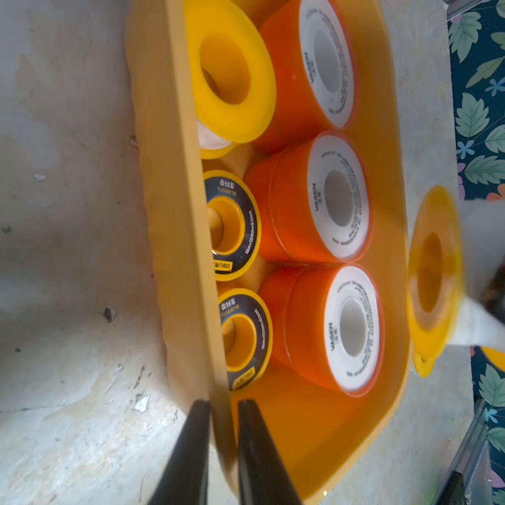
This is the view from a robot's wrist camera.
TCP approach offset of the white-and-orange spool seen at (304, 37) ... 11.2 centimetres
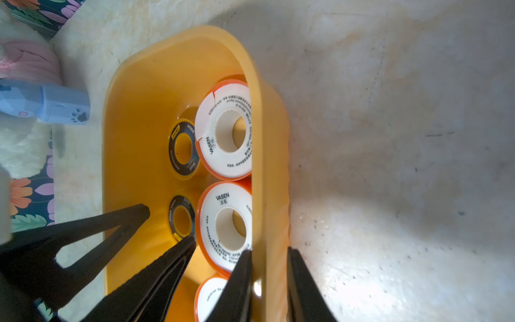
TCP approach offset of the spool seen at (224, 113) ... 7.7 centimetres
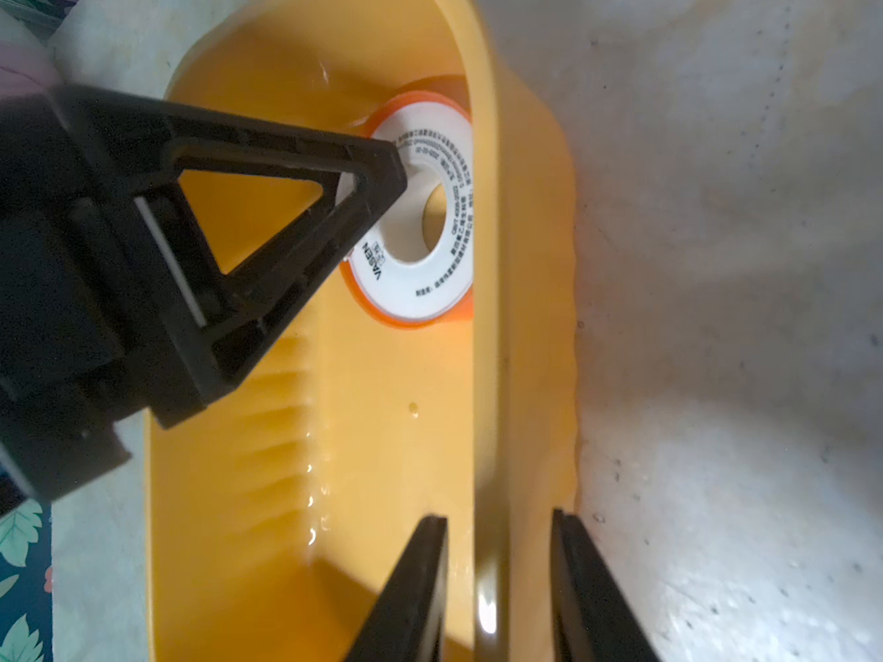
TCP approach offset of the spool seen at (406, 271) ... 6.6 centimetres
